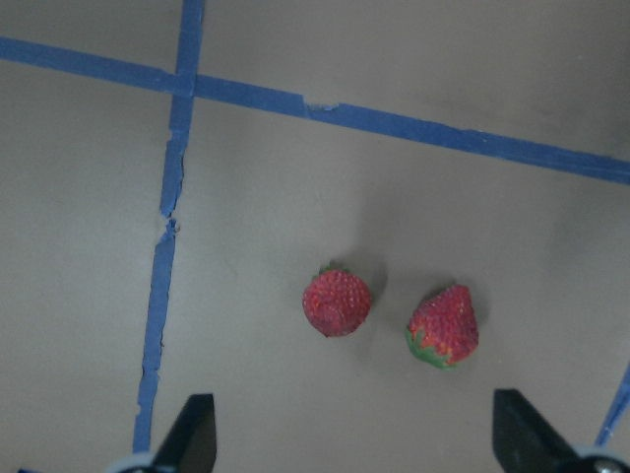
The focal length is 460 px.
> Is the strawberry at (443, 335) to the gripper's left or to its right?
right
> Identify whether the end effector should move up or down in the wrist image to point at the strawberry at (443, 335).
up
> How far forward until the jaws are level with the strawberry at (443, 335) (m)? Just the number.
0.042
